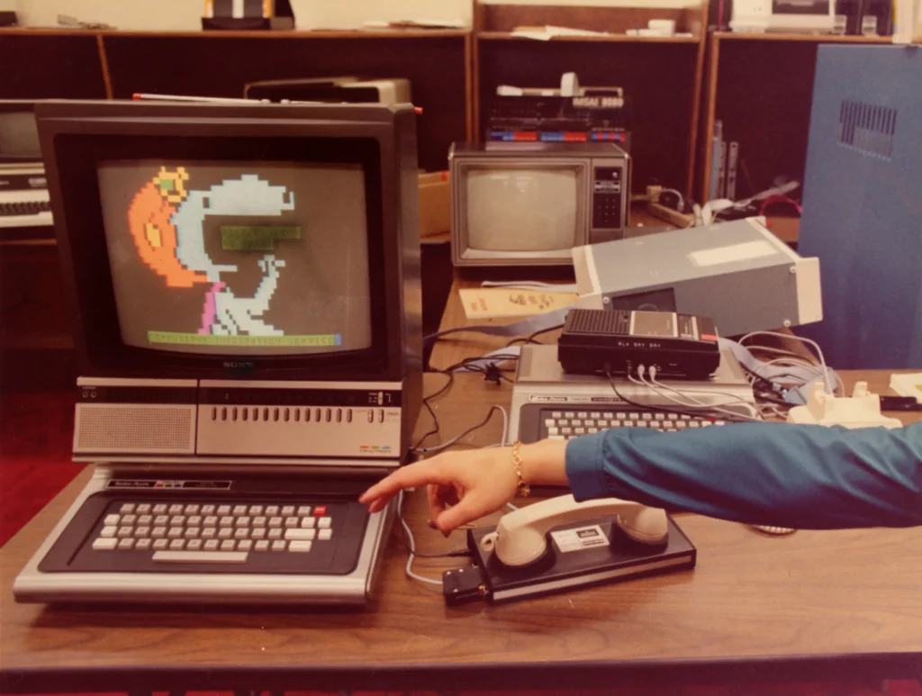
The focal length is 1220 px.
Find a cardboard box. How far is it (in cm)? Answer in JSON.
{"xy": [434, 203], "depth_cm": 272.1}
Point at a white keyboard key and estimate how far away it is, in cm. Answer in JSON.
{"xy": [200, 556], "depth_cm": 122.4}
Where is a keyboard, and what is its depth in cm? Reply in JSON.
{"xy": [212, 536], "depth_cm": 125.3}
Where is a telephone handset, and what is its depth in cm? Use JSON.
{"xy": [565, 510], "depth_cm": 124.8}
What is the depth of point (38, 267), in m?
3.541
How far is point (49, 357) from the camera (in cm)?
355.1
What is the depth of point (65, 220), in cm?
130.9
